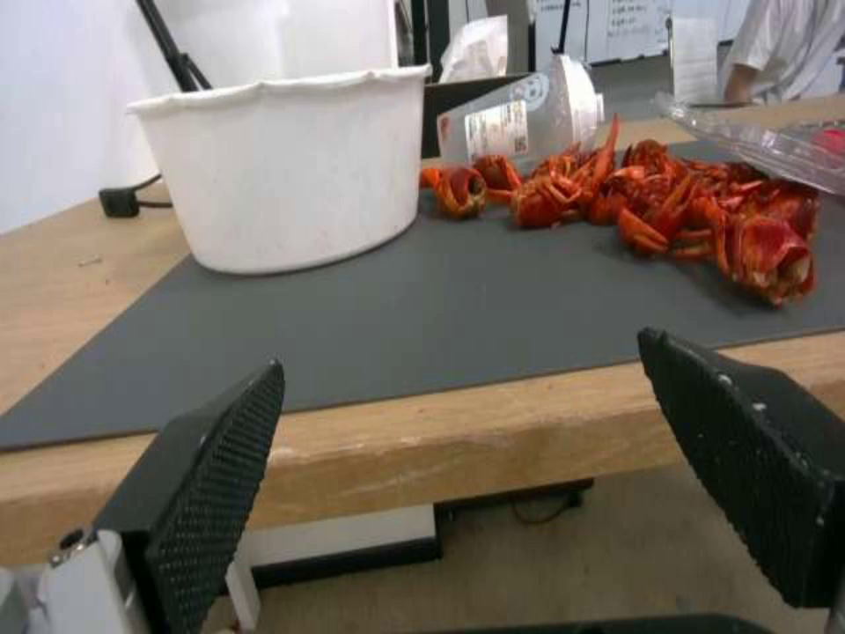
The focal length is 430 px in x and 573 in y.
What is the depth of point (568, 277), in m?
0.234
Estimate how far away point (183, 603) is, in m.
0.073
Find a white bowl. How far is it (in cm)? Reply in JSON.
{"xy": [289, 174], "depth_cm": 26.1}
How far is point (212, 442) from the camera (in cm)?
8.5
